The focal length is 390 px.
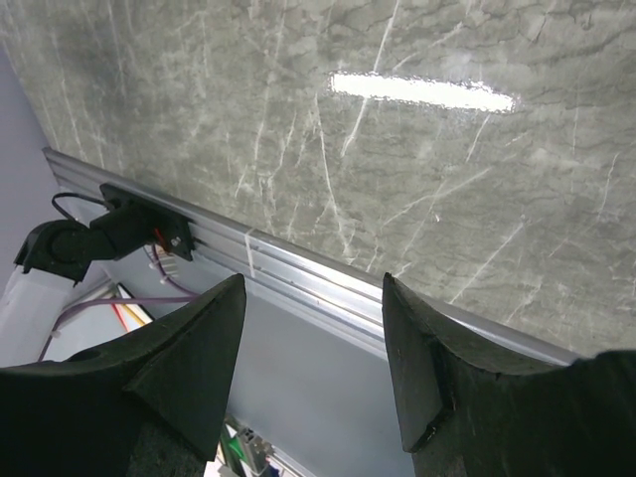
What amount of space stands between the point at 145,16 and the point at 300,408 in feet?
1.702

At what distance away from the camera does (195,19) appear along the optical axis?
0.314 meters

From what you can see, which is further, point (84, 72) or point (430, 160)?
point (84, 72)

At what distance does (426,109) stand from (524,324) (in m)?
0.163

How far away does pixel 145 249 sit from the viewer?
620mm

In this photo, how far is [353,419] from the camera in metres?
0.488

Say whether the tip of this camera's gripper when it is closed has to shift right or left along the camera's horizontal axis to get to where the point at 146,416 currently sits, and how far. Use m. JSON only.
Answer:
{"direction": "left", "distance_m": 0.027}

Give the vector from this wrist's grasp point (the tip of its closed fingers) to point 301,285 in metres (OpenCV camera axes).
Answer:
(-0.020, 0.033, 0.260)

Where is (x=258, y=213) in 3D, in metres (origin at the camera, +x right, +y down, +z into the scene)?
(-0.068, -0.024, 0.394)

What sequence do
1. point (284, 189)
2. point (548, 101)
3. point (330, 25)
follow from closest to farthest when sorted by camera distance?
point (548, 101) → point (330, 25) → point (284, 189)

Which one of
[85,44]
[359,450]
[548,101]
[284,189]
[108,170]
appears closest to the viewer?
[548,101]

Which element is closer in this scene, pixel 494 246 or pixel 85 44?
pixel 494 246

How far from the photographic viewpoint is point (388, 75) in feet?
0.791

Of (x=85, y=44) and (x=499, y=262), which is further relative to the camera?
(x=85, y=44)

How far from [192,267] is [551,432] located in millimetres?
552

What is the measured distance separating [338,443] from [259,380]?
0.152 m

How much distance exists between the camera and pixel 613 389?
3.3cm

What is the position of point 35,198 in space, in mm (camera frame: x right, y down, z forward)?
(-521, -69, 691)

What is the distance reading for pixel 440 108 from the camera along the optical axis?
23.2 cm

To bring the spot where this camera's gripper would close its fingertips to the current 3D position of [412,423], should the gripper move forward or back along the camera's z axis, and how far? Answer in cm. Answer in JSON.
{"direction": "back", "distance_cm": 5.6}

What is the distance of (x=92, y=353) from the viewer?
2.98 inches

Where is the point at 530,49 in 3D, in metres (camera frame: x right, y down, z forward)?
(0.101, -0.093, 0.191)

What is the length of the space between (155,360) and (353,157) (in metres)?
0.236

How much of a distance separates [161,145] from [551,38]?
15.38 inches

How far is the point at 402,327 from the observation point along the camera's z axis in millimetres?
105

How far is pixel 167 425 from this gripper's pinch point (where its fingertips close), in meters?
0.079

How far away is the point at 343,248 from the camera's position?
34.5 centimetres
